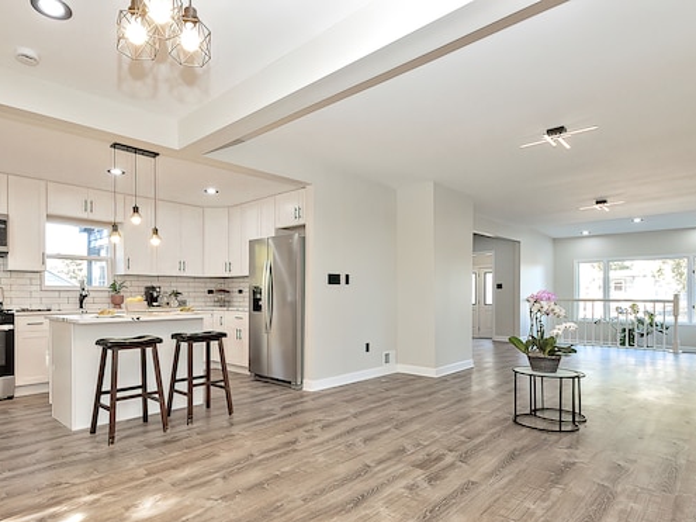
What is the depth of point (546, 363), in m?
3.500
